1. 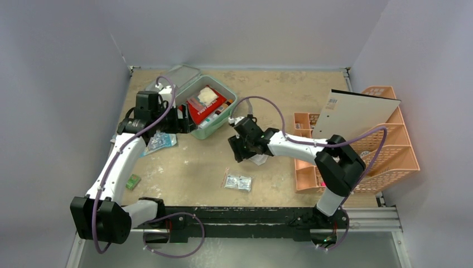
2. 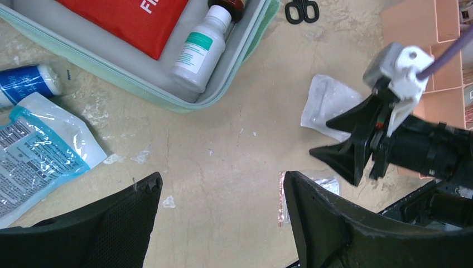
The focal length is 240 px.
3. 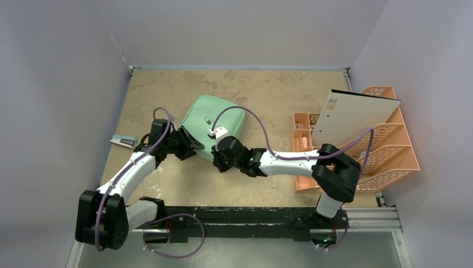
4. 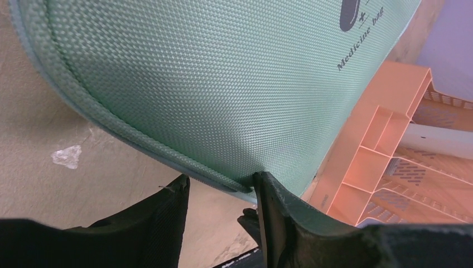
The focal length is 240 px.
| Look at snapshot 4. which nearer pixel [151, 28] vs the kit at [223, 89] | Pixel [151, 28] |
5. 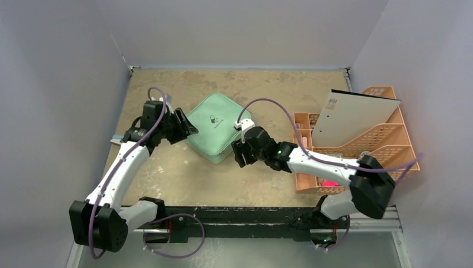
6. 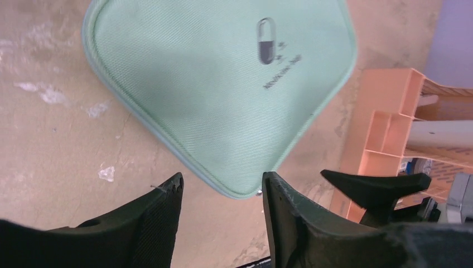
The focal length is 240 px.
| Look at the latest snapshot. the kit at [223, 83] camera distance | 8.2 inches |
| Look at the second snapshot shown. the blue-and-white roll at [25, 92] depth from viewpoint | 8.9 inches |
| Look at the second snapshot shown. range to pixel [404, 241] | 2.0 inches |
